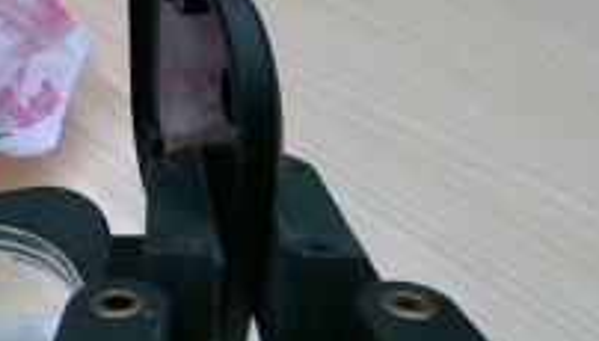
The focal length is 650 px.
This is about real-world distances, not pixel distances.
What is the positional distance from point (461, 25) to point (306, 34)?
0.100 metres

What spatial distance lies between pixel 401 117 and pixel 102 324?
0.289 m

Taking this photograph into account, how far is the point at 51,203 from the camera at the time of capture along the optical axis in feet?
0.500

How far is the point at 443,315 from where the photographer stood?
0.241 feet

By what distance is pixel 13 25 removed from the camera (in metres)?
0.269

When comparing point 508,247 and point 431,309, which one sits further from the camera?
point 508,247

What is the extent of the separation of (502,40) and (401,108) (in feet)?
0.348

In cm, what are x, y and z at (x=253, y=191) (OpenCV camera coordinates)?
(-0.6, 0.3, 8.2)

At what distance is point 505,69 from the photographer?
391 millimetres

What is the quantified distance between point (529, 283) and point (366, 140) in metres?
0.095

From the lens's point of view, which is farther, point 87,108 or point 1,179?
point 87,108

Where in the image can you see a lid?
(206, 75)

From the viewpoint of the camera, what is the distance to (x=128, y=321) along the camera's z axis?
0.218ft

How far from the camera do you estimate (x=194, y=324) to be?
3.04 inches

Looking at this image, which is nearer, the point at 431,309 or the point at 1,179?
the point at 431,309

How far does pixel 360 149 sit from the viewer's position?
0.317 meters

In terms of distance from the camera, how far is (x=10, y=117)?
0.233 metres

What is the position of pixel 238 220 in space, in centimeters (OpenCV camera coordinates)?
(-0.8, 0.6, 8.3)
